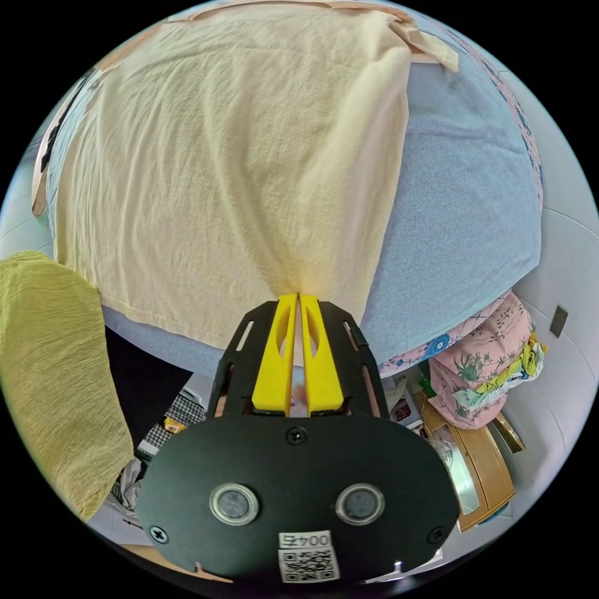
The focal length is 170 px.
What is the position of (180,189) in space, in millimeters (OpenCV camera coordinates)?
(-128, -124, 136)

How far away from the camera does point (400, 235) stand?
6.86 inches

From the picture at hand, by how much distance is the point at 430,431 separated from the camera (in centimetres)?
116.9

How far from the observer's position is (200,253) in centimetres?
17.2

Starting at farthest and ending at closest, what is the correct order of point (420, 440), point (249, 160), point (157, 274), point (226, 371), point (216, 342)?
point (216, 342)
point (157, 274)
point (249, 160)
point (226, 371)
point (420, 440)

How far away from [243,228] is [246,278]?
0.054 metres

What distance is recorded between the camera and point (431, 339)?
0.251 meters

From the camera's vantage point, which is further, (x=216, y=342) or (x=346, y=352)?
(x=216, y=342)

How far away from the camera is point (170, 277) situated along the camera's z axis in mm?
183

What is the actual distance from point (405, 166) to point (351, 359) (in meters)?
0.209

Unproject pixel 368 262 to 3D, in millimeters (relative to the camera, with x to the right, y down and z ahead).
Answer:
(76, -48, 184)

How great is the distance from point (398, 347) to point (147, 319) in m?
0.401

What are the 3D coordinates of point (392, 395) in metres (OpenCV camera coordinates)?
(0.598, 0.585, 0.964)

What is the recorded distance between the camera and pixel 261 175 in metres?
0.138

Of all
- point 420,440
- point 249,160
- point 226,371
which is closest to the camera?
point 420,440

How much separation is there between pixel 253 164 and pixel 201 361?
11.13 inches

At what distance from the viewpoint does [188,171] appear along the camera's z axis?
0.418 ft

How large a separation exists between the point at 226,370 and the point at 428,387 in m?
2.103

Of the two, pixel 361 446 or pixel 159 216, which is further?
pixel 159 216

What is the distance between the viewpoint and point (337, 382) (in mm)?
67

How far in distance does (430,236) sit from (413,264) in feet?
0.146

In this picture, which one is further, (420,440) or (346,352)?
(346,352)

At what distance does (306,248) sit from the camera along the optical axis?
0.566 ft
